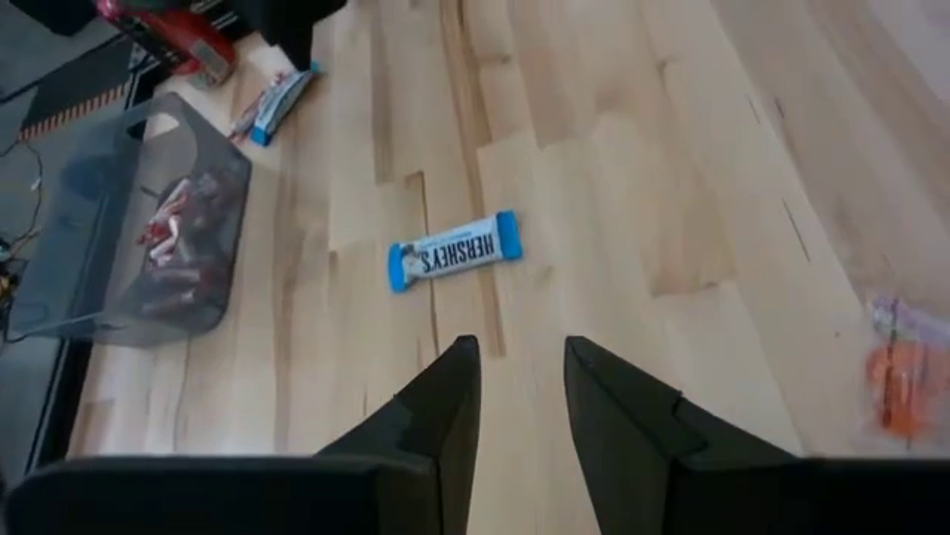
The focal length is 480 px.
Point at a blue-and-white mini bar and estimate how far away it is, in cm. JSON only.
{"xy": [456, 248], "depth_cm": 31.4}
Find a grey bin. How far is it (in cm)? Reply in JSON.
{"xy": [134, 223], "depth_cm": 48.2}
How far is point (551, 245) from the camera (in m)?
0.300
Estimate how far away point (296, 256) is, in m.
0.386
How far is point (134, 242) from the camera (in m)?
0.469
